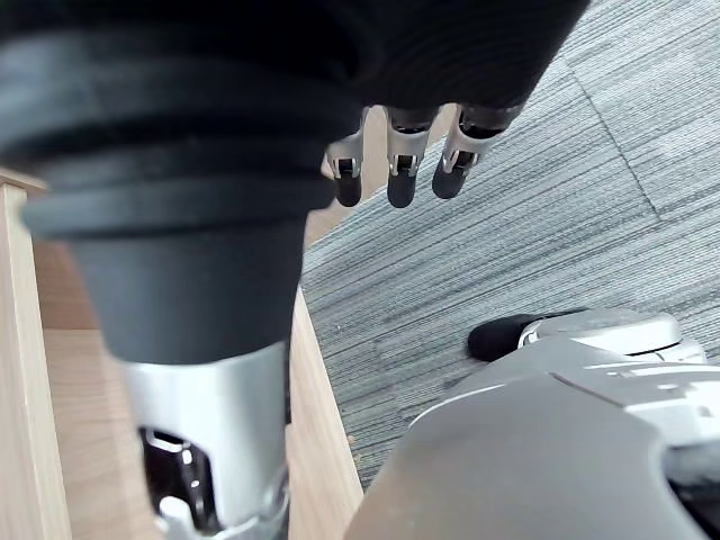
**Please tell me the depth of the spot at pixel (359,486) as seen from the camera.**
Estimated at 0.611 m.

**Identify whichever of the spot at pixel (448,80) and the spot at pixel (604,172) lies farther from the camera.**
That would be the spot at pixel (604,172).

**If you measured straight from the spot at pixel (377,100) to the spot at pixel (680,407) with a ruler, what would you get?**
My estimate is 0.114 m.

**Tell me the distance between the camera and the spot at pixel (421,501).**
Approximately 0.091 m.

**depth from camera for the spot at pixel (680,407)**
0.091 m from the camera.

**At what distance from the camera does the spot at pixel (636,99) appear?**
That's 0.527 m.

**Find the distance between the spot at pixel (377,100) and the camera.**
Maybe 0.072 m.

